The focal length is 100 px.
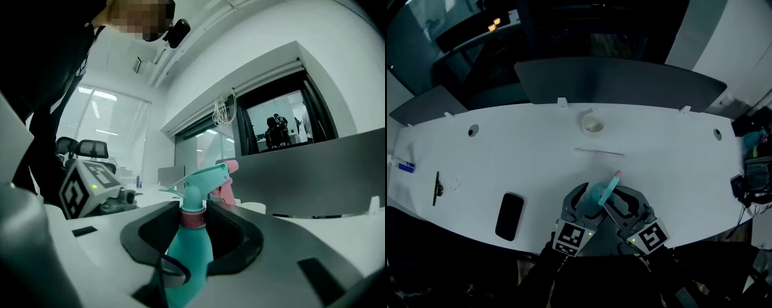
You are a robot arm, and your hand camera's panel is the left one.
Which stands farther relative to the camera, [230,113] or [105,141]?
[105,141]

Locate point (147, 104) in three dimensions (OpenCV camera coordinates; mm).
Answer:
(-915, -997, 1764)

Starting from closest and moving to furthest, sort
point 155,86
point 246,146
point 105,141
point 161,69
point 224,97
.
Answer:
point 246,146, point 224,97, point 105,141, point 161,69, point 155,86

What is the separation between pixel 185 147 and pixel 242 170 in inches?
63.98

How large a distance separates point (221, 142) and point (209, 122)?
0.400m

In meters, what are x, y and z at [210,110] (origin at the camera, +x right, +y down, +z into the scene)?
(0.215, -0.523, 1.100)

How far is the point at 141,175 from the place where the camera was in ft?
5.134

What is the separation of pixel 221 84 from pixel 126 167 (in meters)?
1.763

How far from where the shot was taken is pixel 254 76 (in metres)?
0.656

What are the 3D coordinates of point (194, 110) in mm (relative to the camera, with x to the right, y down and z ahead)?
(26, -581, 1251)

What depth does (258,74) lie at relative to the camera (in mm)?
631

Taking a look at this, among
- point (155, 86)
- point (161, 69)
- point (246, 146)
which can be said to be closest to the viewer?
point (246, 146)

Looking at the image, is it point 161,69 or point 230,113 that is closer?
point 230,113

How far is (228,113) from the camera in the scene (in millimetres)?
977

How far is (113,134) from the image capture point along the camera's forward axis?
1388 mm

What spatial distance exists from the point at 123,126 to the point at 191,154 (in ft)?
4.360

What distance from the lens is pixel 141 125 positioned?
1672 mm

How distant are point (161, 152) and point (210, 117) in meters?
1.114

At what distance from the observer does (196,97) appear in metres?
1.030

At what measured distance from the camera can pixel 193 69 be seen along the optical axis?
4.090 feet

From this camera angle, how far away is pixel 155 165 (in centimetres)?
173.6

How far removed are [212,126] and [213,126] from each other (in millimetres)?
20

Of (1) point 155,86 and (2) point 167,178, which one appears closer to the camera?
(2) point 167,178
